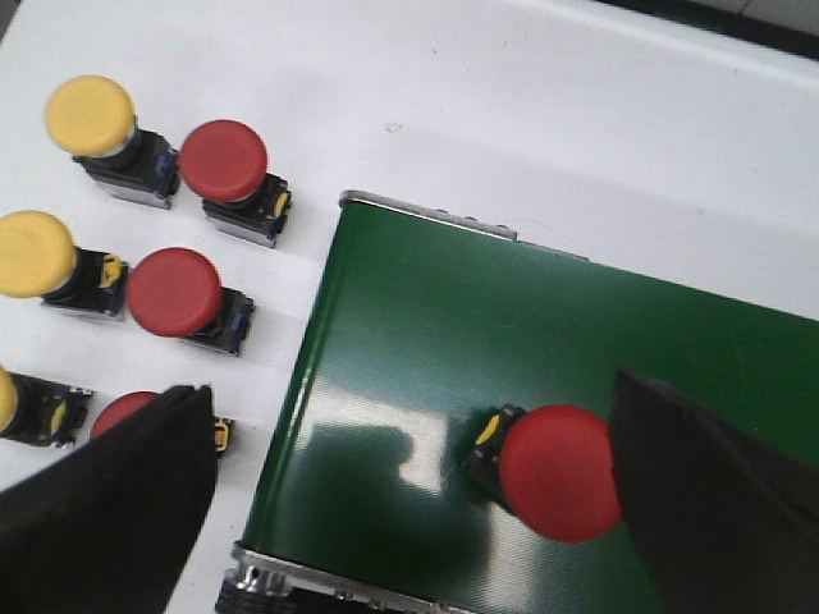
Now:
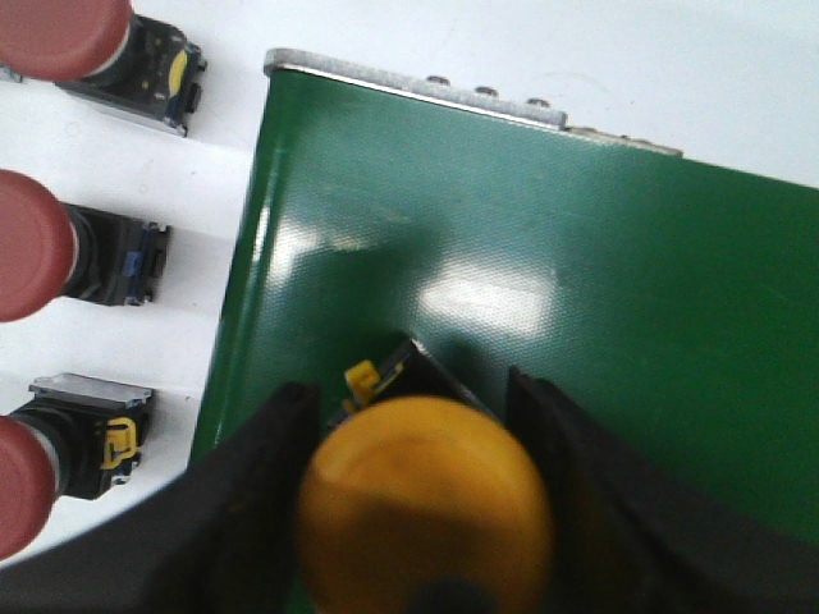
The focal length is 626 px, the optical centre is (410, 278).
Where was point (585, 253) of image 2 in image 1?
[530, 317]
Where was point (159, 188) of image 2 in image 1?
[251, 281]
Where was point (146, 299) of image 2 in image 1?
[236, 354]
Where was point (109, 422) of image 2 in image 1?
[214, 424]
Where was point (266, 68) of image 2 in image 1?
[341, 201]
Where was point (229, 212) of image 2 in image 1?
[297, 299]
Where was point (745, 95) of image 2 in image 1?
[647, 239]
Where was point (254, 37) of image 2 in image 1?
[323, 189]
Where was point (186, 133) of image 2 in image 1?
[274, 246]
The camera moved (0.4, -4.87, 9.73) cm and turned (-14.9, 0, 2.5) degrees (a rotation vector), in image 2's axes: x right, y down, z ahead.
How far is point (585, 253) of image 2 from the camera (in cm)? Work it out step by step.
Same point in image 1: (530, 317)
Lens distortion: small
Corrected for the turn = (530, 317) rotated by (14.9, 0, -2.5) degrees = (530, 147)
Parallax in y = 147 - 253 = -106 px
Pixels from centre = 147 - 278 = -131 px
Depth = (focal length * move down - pixels from centre * move ahead) / parallax = (626 * (-4.87) - (-131) * 9.73) / (-106) = (-3048.62 - (-1274.63)) / (-106) = -1773.99 / (-106) = 16.7 cm
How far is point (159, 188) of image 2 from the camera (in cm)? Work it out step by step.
Same point in image 1: (251, 281)
Lens distortion: small
Corrected for the turn = (251, 281) rotated by (14.9, 0, -2.5) degrees = (243, 122)
Parallax in x = 243 - 159 = 84 px
Pixels from centre = 243 - 410 = -167 px
Depth = (focal length * move right - pixels from centre * move ahead) / parallax = (626 * 0.4 - (-167) * 9.73) / 84 = (250.4 - (-1624.91)) / 84 = 1875.31 / 84 = 22.3 cm
